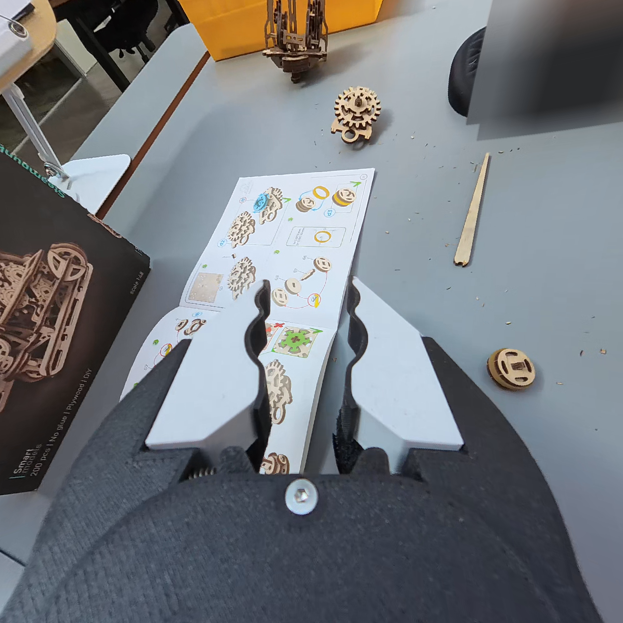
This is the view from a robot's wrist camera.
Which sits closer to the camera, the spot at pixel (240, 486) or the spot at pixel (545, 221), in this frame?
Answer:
spot at pixel (240, 486)
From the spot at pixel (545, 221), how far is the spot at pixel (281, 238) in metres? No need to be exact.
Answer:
0.19
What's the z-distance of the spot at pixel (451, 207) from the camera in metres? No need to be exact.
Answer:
0.20
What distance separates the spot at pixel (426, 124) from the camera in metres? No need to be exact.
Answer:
0.25
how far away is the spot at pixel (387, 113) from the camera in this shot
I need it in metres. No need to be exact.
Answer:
0.27
